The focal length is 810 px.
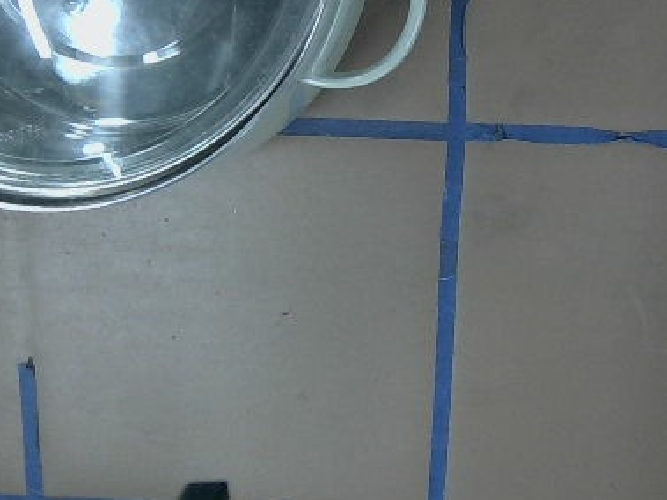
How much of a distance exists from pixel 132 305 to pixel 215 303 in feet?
0.158

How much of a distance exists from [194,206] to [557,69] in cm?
21.4

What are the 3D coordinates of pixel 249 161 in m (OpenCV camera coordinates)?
(-0.046, -0.049, 0.456)

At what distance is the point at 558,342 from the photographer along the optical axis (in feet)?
1.515

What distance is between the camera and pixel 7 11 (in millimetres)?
387

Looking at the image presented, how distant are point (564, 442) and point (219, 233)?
0.236m

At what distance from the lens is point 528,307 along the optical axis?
0.458 meters

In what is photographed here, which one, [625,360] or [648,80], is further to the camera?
[625,360]

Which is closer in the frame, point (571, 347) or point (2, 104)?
point (2, 104)

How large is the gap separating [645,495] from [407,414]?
0.151 meters

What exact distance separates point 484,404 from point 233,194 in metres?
0.189

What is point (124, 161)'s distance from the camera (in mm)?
337

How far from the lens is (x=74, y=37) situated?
0.394 meters

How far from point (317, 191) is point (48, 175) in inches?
6.15

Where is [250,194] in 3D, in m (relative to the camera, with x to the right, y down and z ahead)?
(-0.046, -0.031, 0.460)

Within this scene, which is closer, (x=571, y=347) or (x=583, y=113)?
(x=583, y=113)

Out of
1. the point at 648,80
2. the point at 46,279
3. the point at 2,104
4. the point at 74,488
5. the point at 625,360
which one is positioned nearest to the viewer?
the point at 2,104

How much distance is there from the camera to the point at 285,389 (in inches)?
19.29

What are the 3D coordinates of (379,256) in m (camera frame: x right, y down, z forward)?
(0.026, 0.003, 0.461)

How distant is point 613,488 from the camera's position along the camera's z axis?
1.582ft

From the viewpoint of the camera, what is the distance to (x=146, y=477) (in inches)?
20.34

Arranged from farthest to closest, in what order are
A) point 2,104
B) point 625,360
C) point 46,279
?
1. point 46,279
2. point 625,360
3. point 2,104

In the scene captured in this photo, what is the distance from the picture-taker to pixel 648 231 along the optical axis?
1.437 feet
